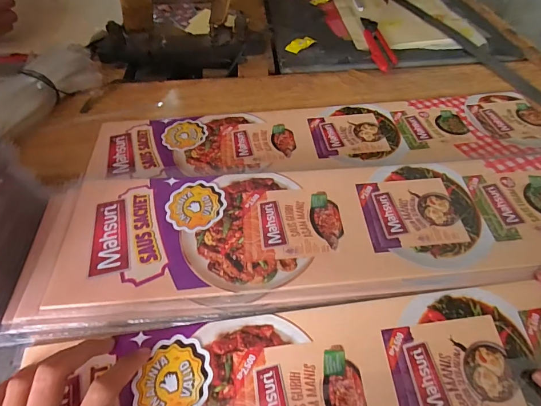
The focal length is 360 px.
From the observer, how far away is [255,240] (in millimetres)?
308

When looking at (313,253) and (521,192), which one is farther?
(521,192)

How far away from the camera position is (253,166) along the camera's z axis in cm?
39.7

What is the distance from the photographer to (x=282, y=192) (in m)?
0.340

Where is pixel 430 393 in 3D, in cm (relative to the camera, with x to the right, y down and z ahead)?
(11.1, 13.1, 23.7)

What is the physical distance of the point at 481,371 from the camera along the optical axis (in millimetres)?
242

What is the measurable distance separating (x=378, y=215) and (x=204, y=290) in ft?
0.543

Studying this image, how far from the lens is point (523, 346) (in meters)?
0.250

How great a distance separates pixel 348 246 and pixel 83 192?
247 millimetres

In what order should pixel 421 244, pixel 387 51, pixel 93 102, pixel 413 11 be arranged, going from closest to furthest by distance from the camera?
1. pixel 421 244
2. pixel 93 102
3. pixel 387 51
4. pixel 413 11

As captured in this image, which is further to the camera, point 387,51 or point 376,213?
point 387,51

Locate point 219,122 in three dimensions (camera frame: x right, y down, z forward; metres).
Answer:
(-0.064, -0.102, 0.456)

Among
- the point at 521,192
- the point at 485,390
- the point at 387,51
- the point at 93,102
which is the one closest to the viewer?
the point at 485,390

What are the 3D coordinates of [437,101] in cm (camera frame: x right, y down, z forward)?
(22.8, -13.8, 46.7)

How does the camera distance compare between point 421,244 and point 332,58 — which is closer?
point 421,244

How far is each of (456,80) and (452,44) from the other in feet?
0.306

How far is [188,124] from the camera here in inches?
17.72

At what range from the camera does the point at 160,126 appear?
449 mm

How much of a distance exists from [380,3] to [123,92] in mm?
508

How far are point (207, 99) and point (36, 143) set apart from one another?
20.5 cm

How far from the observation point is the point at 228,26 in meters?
0.557

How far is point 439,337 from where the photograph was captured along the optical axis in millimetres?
255

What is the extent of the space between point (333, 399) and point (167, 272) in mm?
156
